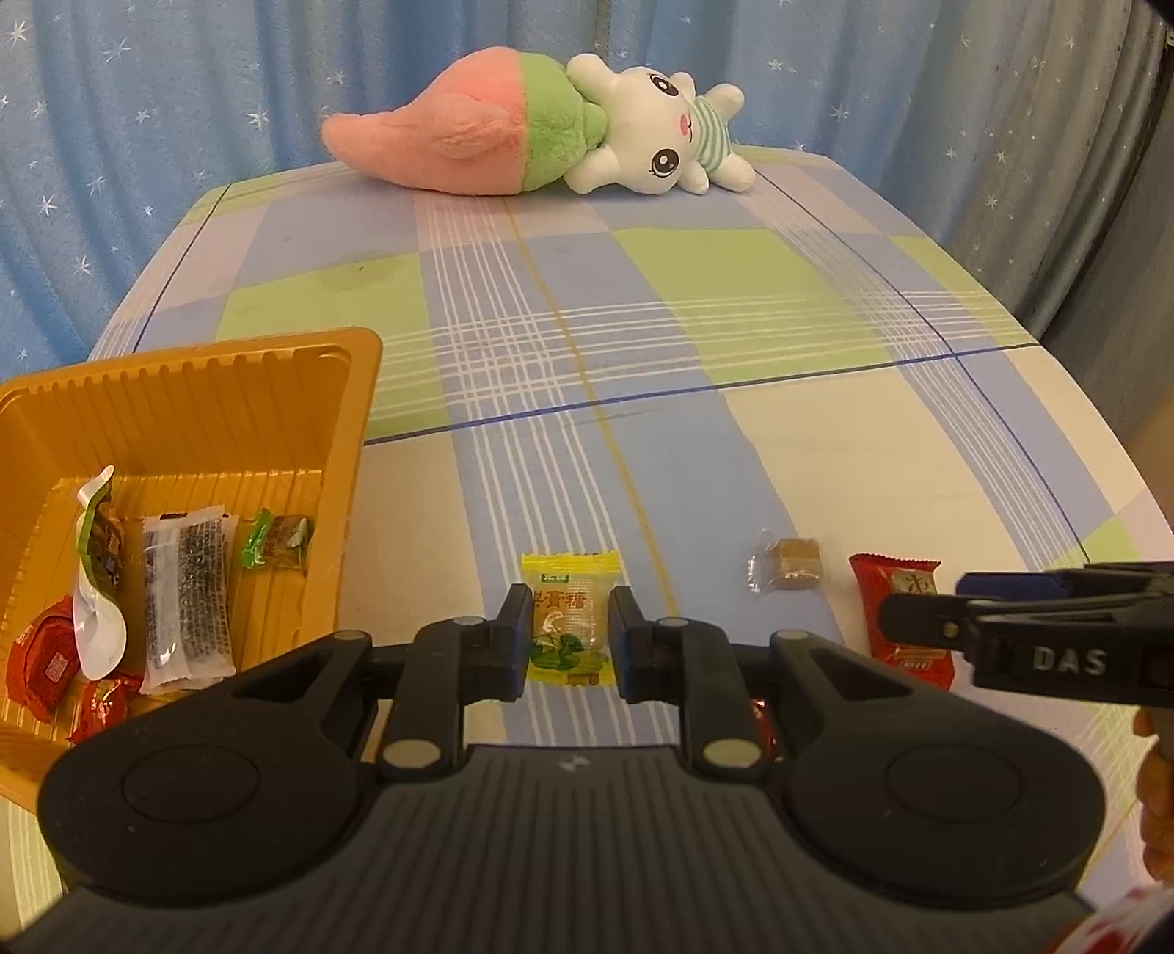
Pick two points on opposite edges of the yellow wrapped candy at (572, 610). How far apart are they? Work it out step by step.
Physical size ≈ 3.9 cm
Endpoints: (570, 554), (575, 687)
Size in the image = √((575 − 570)² + (687 − 554)²) = 133 px
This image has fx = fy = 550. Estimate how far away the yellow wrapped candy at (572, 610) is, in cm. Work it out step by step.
Distance from the camera = focal length × physical size / size in the image = 550 × 3.9 / 133 = 16.1 cm
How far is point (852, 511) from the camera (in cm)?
25.2
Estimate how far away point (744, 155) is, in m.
0.552
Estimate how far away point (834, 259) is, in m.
0.405
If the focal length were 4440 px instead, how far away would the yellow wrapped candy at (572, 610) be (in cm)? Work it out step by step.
Distance from the camera = focal length × physical size / size in the image = 4440 × 3.9 / 133 = 130.2 cm
